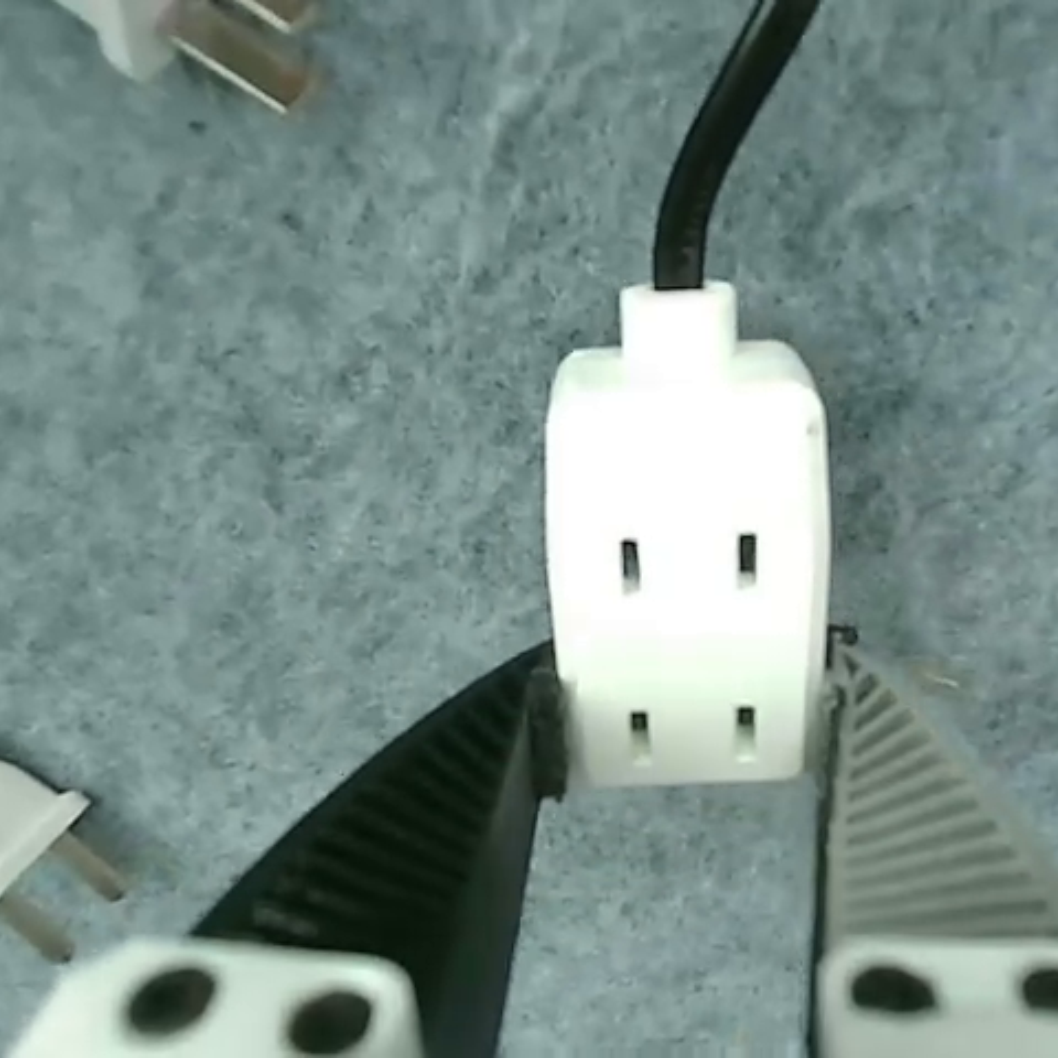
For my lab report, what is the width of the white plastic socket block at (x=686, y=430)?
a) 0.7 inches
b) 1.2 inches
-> b)
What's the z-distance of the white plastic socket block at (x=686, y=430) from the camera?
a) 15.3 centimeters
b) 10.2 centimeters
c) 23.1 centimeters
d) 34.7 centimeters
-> b)
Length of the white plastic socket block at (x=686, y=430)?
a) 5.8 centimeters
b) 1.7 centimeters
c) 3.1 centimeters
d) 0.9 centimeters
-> a)
